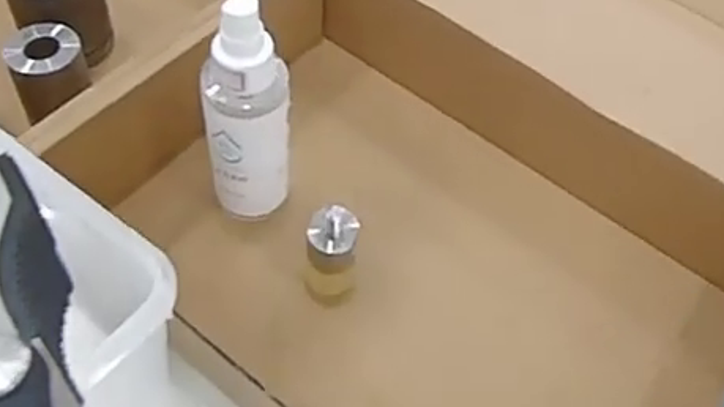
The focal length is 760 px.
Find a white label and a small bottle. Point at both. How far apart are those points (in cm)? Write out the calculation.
White label: at (246, 147), depth: about 35.3 cm
Small bottle: at (246, 84), depth: about 32.8 cm
Gap across the image: about 3.0 cm
Depth gap = 35.3 - 32.8 = 2.5 cm
Distance = sqrt(gap across the image^2 + depth gap^2) = sqrt(3.0^2 + 2.5^2) = 3.9 cm
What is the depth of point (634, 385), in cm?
36.9
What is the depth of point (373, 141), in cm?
44.4
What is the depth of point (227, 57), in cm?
32.2
